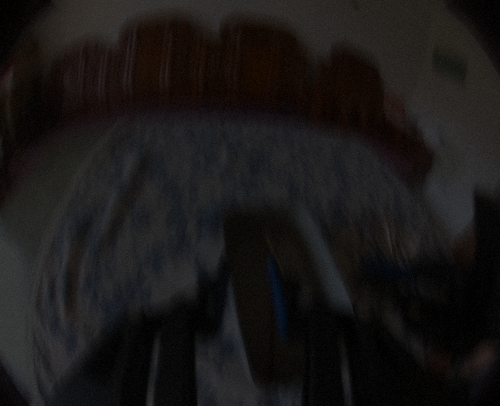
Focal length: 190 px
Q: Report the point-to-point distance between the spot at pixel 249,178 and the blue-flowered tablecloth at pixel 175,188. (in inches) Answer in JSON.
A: {"result_in": 5.6}
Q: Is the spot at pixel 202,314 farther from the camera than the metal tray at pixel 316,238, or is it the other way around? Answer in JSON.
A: {"result": "metal tray at pixel 316,238"}
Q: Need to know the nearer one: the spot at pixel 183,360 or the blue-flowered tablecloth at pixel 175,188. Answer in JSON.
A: {"result": "spot at pixel 183,360"}
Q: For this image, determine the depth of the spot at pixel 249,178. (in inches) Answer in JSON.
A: {"result_in": 14.5}
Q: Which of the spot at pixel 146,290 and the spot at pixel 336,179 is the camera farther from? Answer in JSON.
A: {"result": "spot at pixel 336,179"}
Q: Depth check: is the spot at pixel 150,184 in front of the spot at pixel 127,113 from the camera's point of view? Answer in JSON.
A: {"result": true}
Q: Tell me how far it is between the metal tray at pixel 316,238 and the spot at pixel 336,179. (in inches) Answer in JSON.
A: {"result_in": 9.7}
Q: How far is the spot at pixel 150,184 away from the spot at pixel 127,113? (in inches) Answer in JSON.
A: {"result_in": 37.7}
